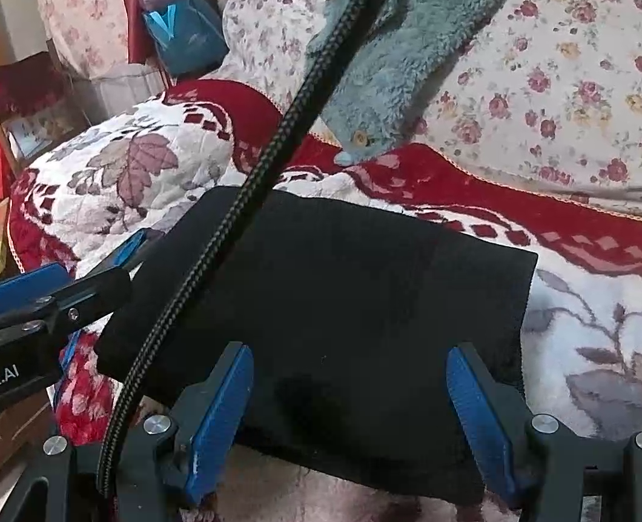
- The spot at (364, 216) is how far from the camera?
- 206 millimeters
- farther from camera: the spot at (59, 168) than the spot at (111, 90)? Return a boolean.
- false
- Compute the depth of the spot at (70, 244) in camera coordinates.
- 450 millimeters
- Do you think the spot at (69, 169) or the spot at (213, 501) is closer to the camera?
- the spot at (213, 501)
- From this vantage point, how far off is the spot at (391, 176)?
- 406 millimeters
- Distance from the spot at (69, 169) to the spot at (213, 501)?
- 559 millimeters
